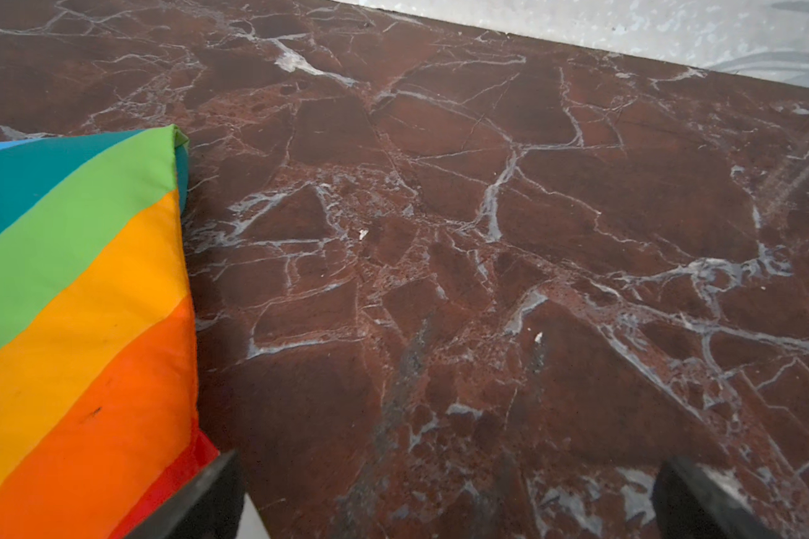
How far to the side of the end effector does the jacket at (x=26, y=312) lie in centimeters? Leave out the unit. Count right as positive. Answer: -13.9
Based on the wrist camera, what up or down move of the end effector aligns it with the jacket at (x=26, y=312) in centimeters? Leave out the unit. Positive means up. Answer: 0.3
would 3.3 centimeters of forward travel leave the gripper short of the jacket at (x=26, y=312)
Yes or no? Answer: Yes
